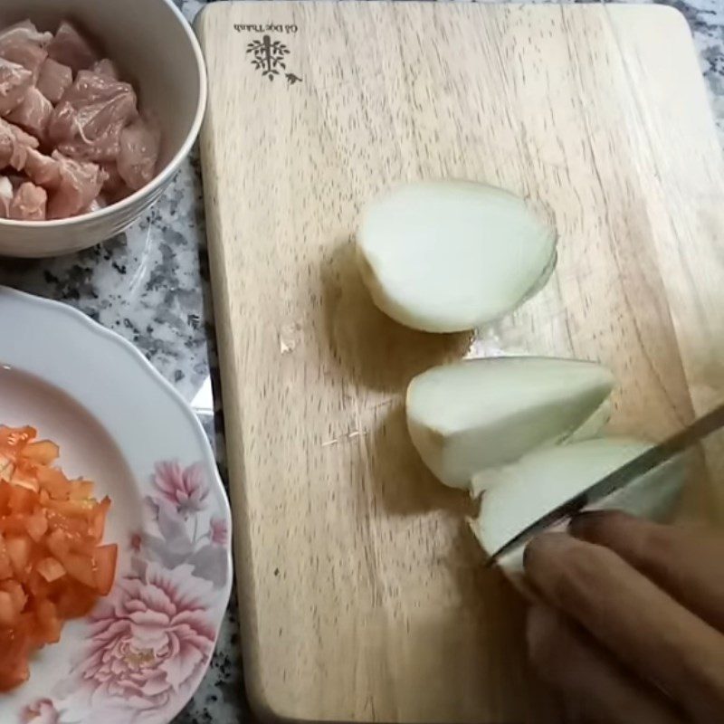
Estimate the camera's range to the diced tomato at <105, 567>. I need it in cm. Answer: The camera is 64.0 cm from the diced tomato at <105, 567>.
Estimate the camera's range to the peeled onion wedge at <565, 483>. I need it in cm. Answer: The camera is 68.2 cm from the peeled onion wedge at <565, 483>.
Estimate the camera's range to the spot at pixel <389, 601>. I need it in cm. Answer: The camera is 66.8 cm from the spot at pixel <389, 601>.
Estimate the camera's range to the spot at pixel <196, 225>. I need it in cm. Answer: The camera is 74.0 cm from the spot at pixel <196, 225>.
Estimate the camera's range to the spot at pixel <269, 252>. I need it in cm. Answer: The camera is 72.7 cm from the spot at pixel <269, 252>.
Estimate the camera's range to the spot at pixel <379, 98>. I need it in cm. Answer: The camera is 77.4 cm from the spot at pixel <379, 98>.
